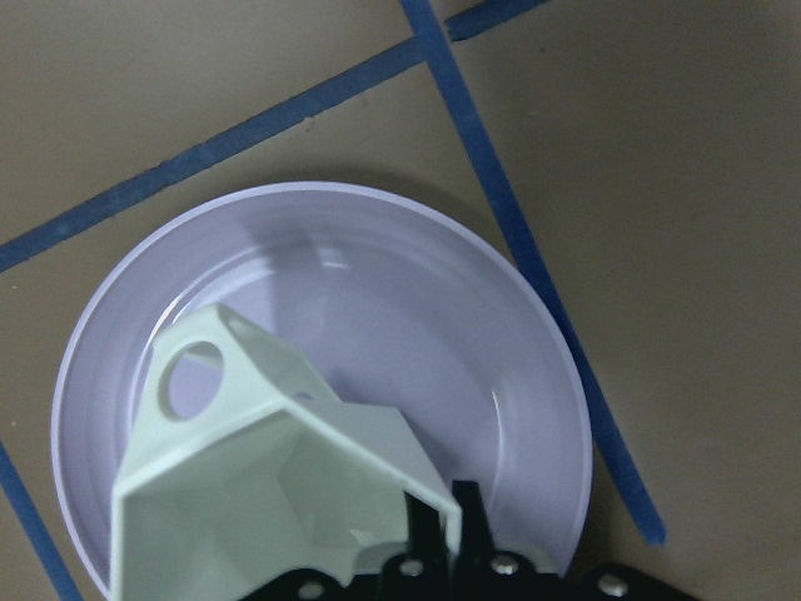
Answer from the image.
* **gripper move toward the plate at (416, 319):** left 8 millimetres; up 44 millimetres; forward 68 millimetres
